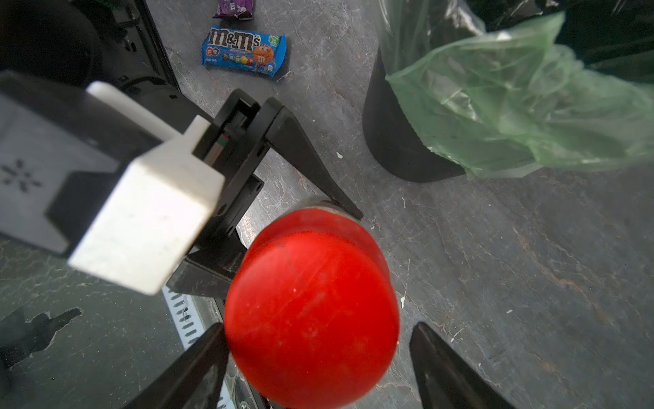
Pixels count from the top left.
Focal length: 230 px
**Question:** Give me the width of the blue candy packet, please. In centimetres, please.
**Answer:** 5.5 centimetres

